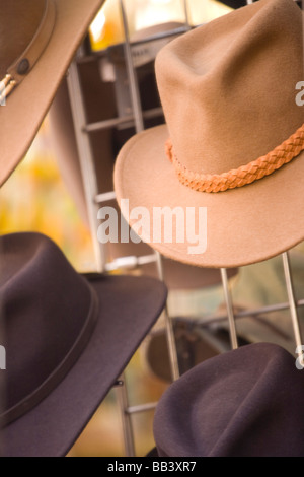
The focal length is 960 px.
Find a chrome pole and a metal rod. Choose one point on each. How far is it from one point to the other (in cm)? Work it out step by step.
Chrome pole: pixel (169, 328), depth ≈ 120.0 cm
Metal rod: pixel (85, 160), depth ≈ 124.6 cm
Offset in the image plane ≈ 23.8 cm
Depth offset = 124.6 − 120.0 = 4.6 cm
Distance = √(offset in the image plane² + depth offset²) = √(23.8² + 4.6²) = 24.2 cm
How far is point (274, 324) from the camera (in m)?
1.420
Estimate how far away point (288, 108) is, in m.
0.974
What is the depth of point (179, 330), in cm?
130.6
